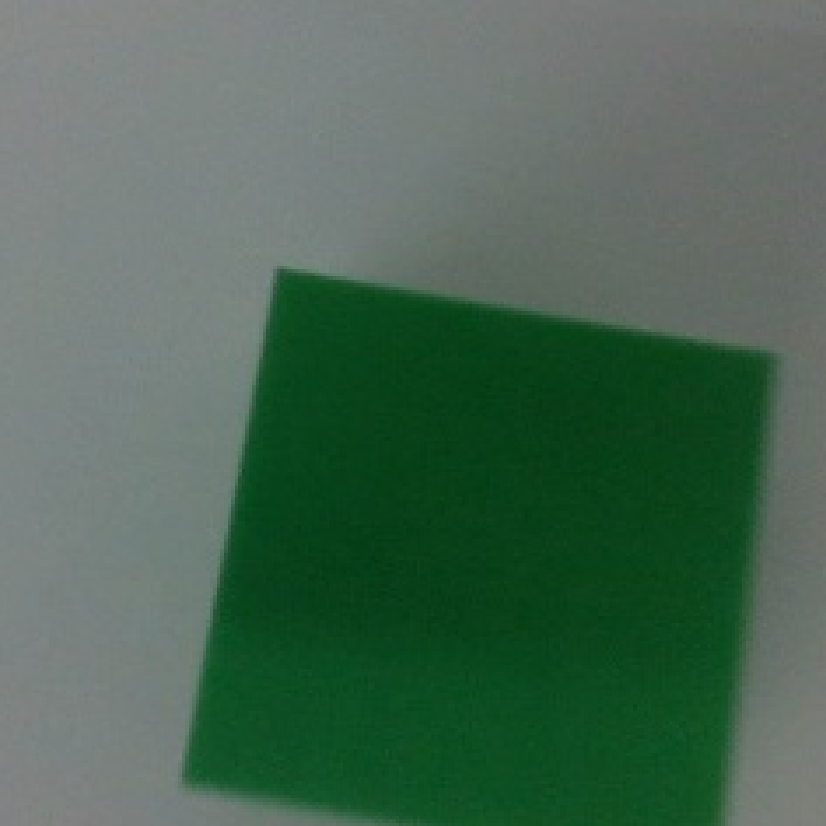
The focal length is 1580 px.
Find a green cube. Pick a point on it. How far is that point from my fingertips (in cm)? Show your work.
Where the fingertips would meet: pixel (407, 789), depth ≈ 11.9 cm
Green cube: pixel (470, 670), depth ≈ 14.4 cm
Forward = object depth − fingertip depth = 14.4 − 11.9 = 2.5 cm
Right of the fingertips ≈ 0.7 cm
Down from the fingertips ≈ -0.4 cm
Distance = √(forward² + right² + down²) = √(2.5² + 0.7² + (-0.4)²) = 2.6 cm
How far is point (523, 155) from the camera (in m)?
0.20
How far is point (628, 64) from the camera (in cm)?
20.4
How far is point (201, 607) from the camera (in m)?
0.20
